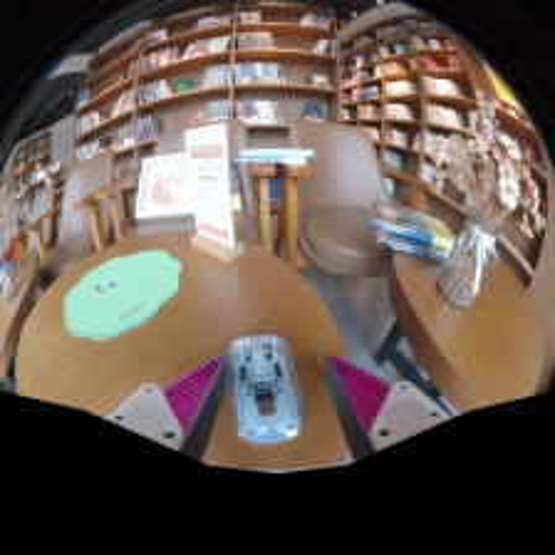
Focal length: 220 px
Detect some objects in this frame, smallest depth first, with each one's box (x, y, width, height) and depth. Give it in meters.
- mint green placemat: [64, 250, 119, 89], 0.270 m
- white menu sign: [186, 124, 49, 124], 0.272 m
- book: [374, 230, 74, 33], 0.389 m
- book: [372, 201, 84, 52], 0.408 m
- brown leather chair: [290, 119, 101, 159], 0.664 m
- brown leather chair: [124, 119, 136, 124], 0.773 m
- white framed picture: [136, 154, 60, 67], 0.781 m
- book: [305, 104, 20, 17], 1.465 m
- book: [188, 109, 18, 17], 1.465 m

